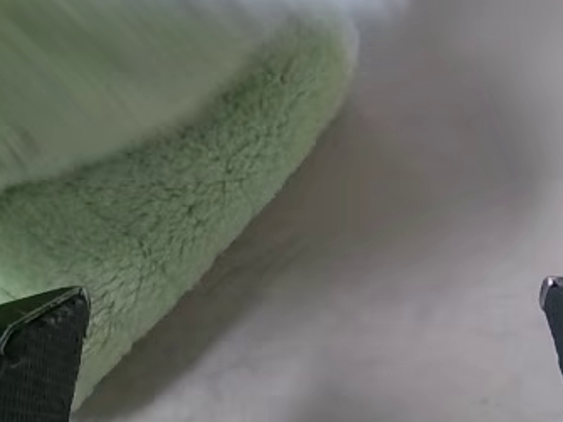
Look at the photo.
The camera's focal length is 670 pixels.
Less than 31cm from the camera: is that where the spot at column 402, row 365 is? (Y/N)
Y
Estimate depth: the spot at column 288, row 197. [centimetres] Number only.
15.1
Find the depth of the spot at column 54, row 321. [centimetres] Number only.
8.3
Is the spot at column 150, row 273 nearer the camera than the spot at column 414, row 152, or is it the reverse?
spot at column 150, row 273
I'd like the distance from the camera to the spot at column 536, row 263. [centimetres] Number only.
13.6
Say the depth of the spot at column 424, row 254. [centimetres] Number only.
14.0
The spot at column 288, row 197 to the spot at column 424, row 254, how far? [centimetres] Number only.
3.3
